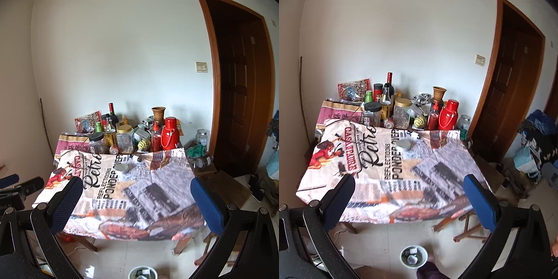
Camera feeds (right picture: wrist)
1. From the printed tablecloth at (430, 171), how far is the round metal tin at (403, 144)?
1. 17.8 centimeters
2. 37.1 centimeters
1.
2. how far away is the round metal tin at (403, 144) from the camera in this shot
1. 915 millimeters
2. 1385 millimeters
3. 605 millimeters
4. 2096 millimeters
3.
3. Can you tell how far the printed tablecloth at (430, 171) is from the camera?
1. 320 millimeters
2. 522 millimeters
2.
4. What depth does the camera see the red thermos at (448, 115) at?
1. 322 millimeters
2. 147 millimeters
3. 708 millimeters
3.
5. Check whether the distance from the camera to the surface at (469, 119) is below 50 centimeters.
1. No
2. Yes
1.
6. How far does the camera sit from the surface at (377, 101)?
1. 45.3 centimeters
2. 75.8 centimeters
2.
